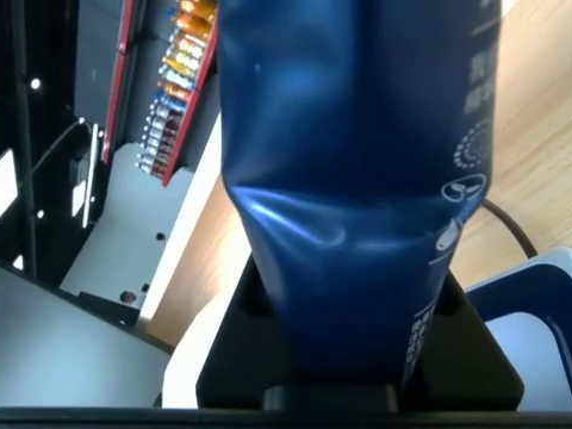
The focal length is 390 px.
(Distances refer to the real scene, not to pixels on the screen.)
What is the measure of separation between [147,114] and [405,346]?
7.247 feet

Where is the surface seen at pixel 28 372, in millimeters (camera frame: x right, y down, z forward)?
(-441, 271, 692)

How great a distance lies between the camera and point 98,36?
1.90 m

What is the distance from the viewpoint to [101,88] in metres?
2.09

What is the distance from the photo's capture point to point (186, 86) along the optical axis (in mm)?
1885

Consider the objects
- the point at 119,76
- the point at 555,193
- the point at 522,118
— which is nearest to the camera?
the point at 555,193

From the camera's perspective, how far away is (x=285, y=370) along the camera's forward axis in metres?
0.07

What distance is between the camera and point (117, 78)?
189.9cm

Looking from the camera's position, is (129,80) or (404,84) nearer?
(404,84)

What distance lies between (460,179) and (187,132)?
214.2cm

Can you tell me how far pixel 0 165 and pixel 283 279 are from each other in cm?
389.1

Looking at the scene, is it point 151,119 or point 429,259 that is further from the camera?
point 151,119

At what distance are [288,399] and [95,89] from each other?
237.8 centimetres

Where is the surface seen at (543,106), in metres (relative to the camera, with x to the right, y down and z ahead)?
(0.167, -0.070, 0.240)

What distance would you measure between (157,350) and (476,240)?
0.53 metres

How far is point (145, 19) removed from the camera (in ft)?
5.76

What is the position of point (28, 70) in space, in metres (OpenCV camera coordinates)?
(-1.966, -1.099, 3.077)

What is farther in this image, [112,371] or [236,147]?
[112,371]

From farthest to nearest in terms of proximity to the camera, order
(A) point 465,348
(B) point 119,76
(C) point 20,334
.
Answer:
1. (B) point 119,76
2. (C) point 20,334
3. (A) point 465,348

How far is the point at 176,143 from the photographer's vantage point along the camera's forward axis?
2.09 metres

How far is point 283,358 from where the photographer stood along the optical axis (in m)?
0.07

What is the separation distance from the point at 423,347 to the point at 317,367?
0.02 meters

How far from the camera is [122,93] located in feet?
6.51
